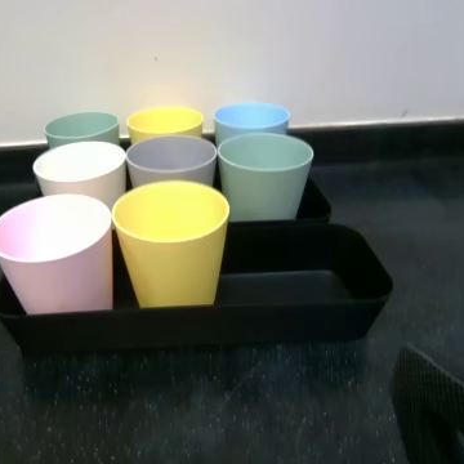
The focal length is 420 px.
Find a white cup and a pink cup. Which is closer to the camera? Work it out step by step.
White cup: pixel (61, 169), depth ≈ 36.7 cm
Pink cup: pixel (49, 236), depth ≈ 29.2 cm
Compare the depths: 29.2 < 36.7
Answer: pink cup
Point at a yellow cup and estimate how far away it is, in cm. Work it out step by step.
Pixel: (170, 214)
Endpoints: (169, 181), (175, 304)
Size in the image = √((175 - 169)² + (304 - 181)²) = 123 px
Actual size ≈ 8.7 cm
Distance = focal length × actual size / size in the image = 420 × 8.7 / 123 = 29.7 cm
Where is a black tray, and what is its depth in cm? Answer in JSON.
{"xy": [304, 288], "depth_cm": 33.3}
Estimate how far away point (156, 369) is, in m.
0.280
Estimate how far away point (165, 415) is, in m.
0.250
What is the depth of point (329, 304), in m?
0.264
